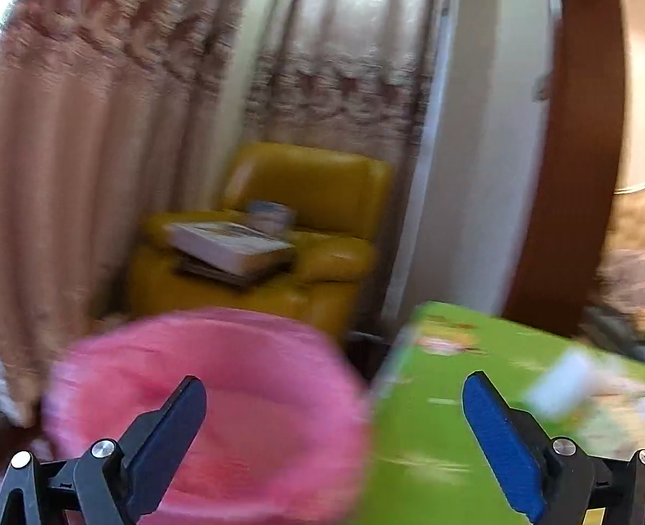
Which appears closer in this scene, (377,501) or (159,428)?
(159,428)

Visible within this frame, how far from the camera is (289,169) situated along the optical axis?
159.1 cm

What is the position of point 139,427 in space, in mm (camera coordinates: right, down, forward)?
(-52, 44, 74)

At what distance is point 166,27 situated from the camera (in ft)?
3.117

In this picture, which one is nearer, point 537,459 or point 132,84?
point 537,459

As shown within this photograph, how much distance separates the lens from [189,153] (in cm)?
143.2

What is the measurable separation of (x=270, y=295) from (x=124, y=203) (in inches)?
28.69

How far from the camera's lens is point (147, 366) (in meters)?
0.283

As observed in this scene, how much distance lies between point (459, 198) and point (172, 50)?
1.499 m

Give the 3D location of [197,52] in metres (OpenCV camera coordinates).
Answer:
(-0.564, -0.946, 1.208)

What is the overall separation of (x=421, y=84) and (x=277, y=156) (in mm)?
879

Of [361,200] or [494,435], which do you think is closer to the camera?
[494,435]

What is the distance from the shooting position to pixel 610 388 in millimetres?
301

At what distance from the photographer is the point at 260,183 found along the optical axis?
5.318 ft

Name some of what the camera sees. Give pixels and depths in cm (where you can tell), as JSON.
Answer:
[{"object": "pink-lined bin", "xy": [211, 420]}, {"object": "green table", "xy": [422, 499], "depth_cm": 19.4}]

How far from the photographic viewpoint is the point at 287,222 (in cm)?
143.5

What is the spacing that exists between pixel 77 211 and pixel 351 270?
3.077ft

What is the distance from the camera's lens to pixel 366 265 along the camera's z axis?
1.101m
